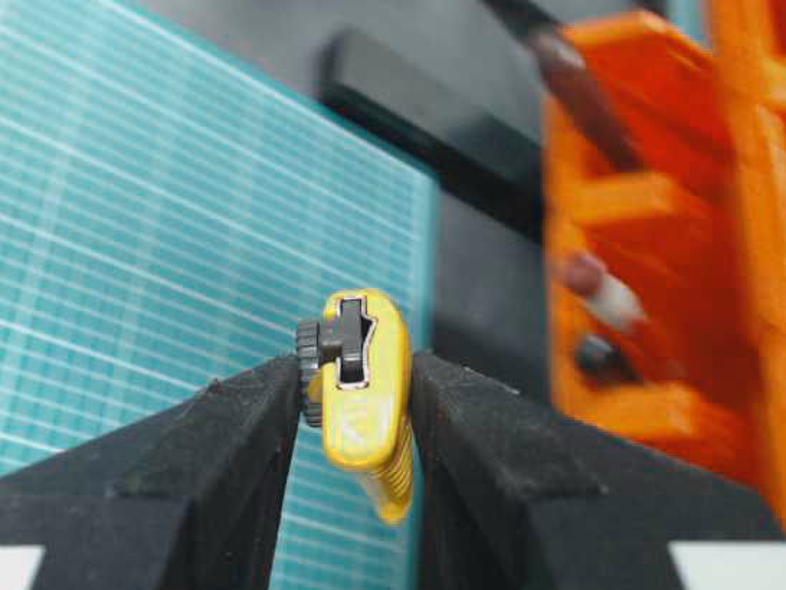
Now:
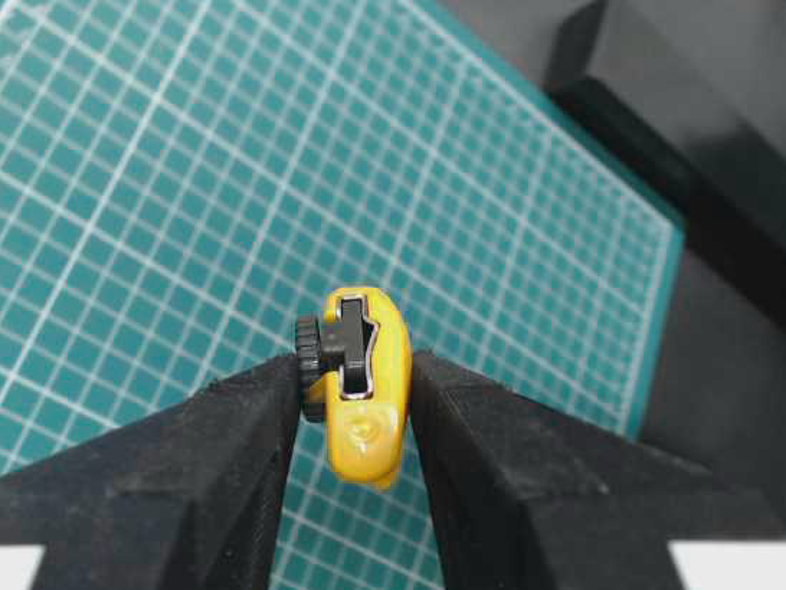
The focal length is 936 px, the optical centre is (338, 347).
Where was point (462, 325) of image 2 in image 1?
[299, 264]
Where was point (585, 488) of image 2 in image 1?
on the gripper
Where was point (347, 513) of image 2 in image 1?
hidden
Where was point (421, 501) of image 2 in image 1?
hidden
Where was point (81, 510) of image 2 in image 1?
on the gripper
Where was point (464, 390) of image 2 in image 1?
on the gripper
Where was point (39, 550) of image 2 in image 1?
on the gripper
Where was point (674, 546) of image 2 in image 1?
on the gripper
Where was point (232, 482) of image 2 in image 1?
on the gripper
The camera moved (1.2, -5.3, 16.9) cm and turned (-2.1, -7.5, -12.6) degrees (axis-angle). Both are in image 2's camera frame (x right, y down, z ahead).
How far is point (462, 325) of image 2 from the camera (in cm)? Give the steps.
Match in image 1: (299, 264)
Lens distortion: small
Corrected for the turn = (299, 264) rotated by (2.1, 7.5, 12.6) degrees = (444, 236)
Parallax in y = 236 - 325 = -89 px
Pixels from centre = 236 - 347 = -111 px
Depth = (focal length * move down - pixels from centre * move ahead) / parallax = (936 * (-5.3) - (-111) * 16.9) / (-89) = (-4960.8 - (-1875.9)) / (-89) = -3084.9 / (-89) = 34.7 cm
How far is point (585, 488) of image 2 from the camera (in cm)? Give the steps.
Match in image 1: it moves with the camera, so can't triangulate
Depth: about 9.0 cm
